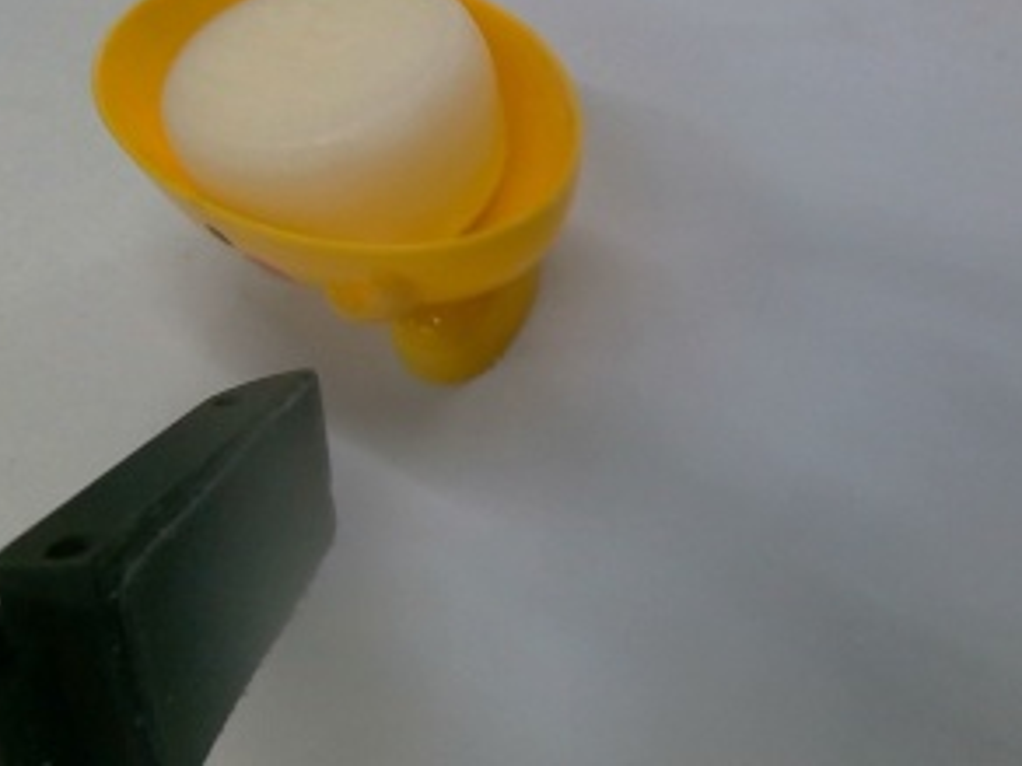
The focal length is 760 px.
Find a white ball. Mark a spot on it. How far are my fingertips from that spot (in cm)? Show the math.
Where the fingertips would meet: at (688, 390), depth ≈ 11.2 cm
White ball: at (327, 99), depth ≈ 14.3 cm
Ahead = object depth − fingertip depth = 14.3 − 11.2 = 3.1 cm
Right of the fingertips ≈ -6.6 cm
Down from the fingertips ≈ -5.3 cm
Straight-line distance = √(ahead² + right² + down²) = √(3.1² + (-6.6)² + (-5.3)²) = 9.0 cm
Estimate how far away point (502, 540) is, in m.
0.16
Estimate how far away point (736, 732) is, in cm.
13.4
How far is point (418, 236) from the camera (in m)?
0.15
